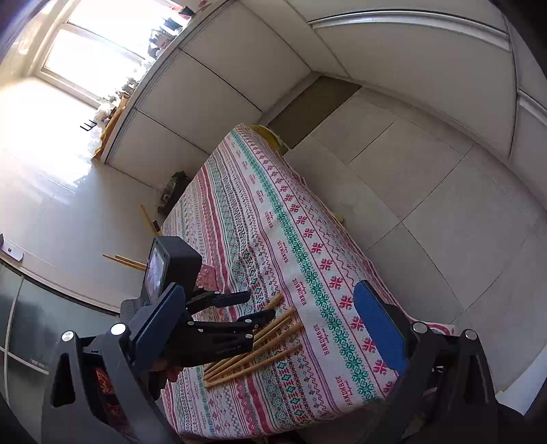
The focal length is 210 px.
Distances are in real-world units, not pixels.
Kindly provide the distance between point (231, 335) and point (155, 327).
I get 0.123 m.
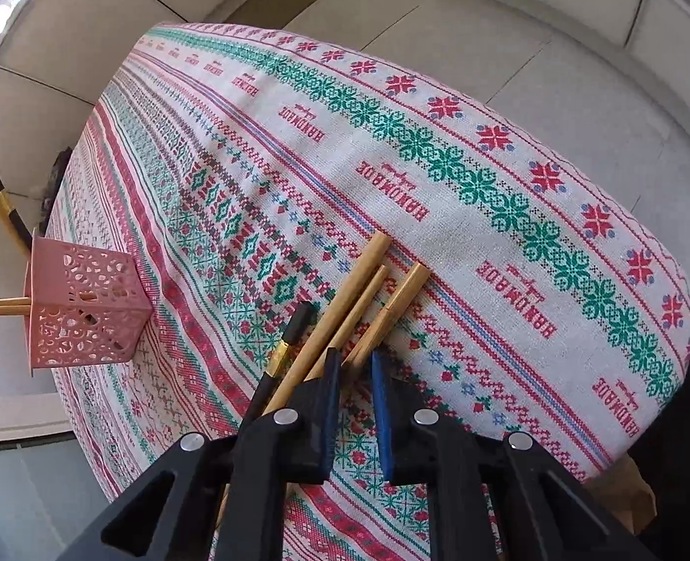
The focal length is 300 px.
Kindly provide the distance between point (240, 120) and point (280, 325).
I get 0.134 m.
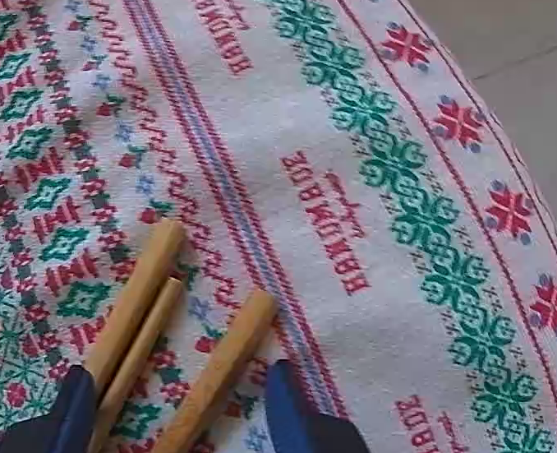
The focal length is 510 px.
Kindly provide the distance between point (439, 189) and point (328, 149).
I get 0.032 m.
